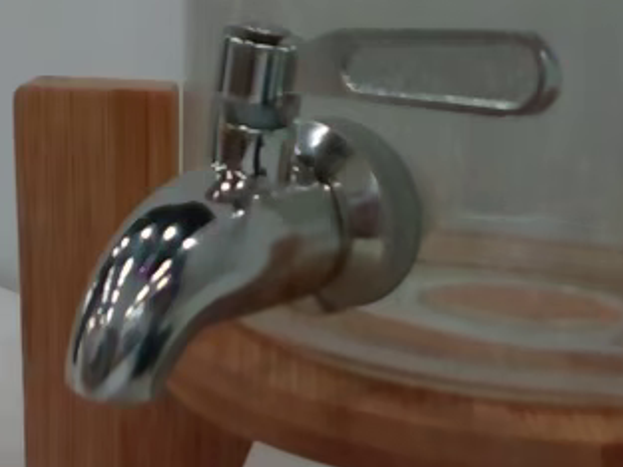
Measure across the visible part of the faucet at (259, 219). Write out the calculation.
Actual size: about 6.9 cm
Endpoints: (107, 401), (419, 30)
Size in pixels = sqrt((419 - 107)^2 + (401 - 30)^2) = 485 px
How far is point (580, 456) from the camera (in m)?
0.196
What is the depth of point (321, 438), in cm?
20.6
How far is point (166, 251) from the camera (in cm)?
17.8
